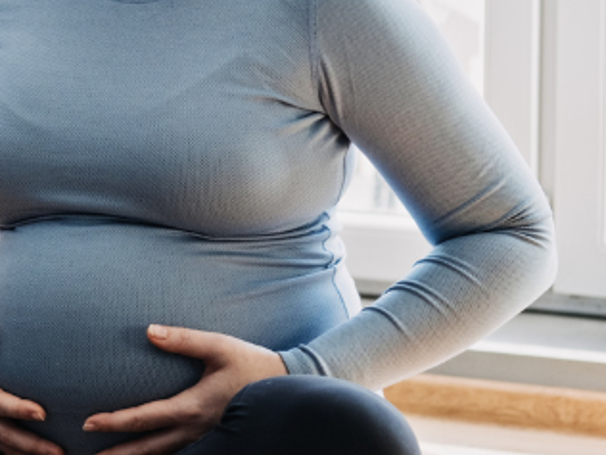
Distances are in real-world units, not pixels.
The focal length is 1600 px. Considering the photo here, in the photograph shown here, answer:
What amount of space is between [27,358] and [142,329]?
0.11 meters

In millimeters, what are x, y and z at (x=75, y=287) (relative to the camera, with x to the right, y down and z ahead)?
(-185, 49, 1301)

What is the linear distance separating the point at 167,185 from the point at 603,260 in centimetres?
120

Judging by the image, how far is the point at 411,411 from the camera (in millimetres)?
2305

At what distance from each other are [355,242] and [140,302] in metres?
1.19

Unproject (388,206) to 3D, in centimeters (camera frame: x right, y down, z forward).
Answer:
(13, -3, 252)

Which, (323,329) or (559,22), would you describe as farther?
(559,22)

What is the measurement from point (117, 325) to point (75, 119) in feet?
0.57

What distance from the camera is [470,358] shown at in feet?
7.45

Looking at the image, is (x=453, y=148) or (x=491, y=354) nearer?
(x=453, y=148)

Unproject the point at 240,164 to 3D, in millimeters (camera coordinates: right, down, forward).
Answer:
(-50, -51, 1294)

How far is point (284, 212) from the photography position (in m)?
1.34

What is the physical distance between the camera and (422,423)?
2266 mm

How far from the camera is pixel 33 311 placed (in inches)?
51.8

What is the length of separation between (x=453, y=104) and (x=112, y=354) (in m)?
0.35

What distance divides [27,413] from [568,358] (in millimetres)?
1096

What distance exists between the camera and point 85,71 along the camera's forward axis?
1.33 m

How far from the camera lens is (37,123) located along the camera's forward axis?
1.33 metres

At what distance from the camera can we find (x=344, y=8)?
1325 mm

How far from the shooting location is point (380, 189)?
2507 mm

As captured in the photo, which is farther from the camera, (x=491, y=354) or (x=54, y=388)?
(x=491, y=354)
